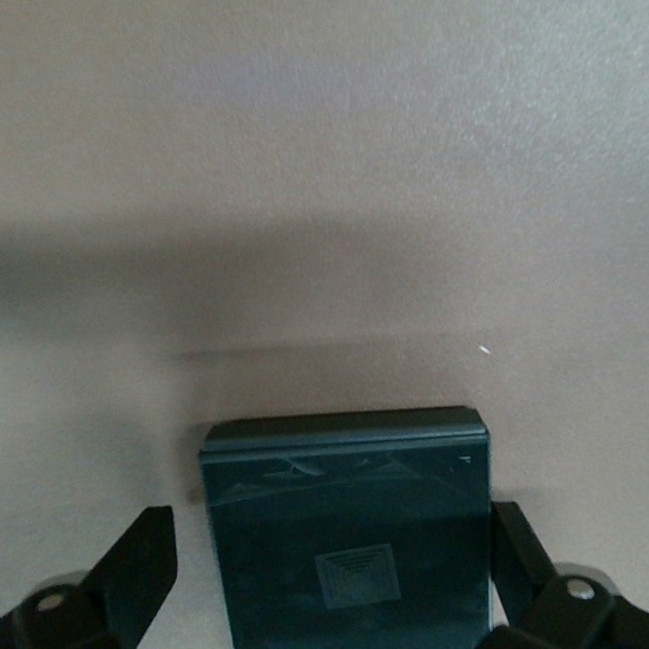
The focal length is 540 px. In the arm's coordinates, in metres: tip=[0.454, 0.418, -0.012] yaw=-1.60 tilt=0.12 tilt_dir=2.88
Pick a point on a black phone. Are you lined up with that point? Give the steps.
Black phone: pixel (345, 518)
Spot straight below the gripper: (333, 513)
Gap right in the image: about 0.007 m
Gap up in the image: about 0.017 m
Image right, in the arm's axes = (cos(yaw), sin(yaw)) = (cos(-1.60), sin(-1.60)) = (-0.029, -1.000)
Image up, in the arm's axes = (-sin(yaw), cos(yaw)) = (1.000, -0.029)
Move = gap right * image right + gap up * image up = 0.007 * (-0.029, -1.000) + 0.017 * (1.000, -0.029) = (0.017, -0.007) m
Goal = tip + move = (0.454, 0.418) + (0.017, -0.007) = (0.471, 0.411) m
Length of the move = sqrt(0.017^2 + (-0.007)^2) = 0.018 m
Lined up (within 0.02 m)? 0.018 < 0.02, so yes
